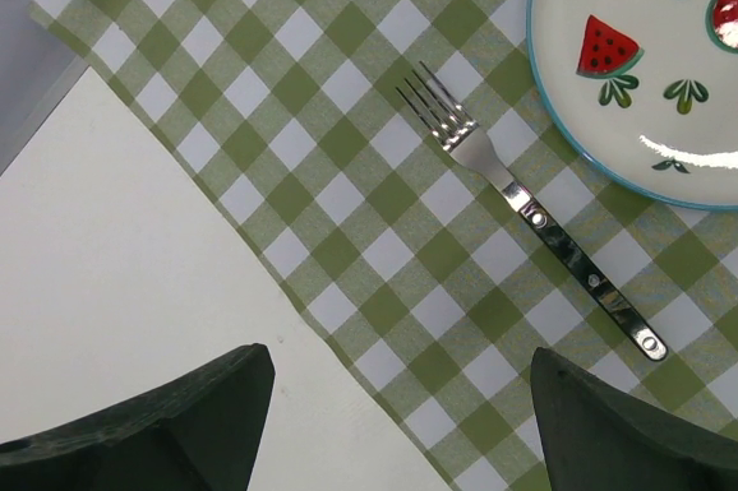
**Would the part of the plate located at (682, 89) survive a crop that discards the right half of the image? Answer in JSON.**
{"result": "no"}

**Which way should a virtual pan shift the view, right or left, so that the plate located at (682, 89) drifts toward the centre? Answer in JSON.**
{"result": "right"}

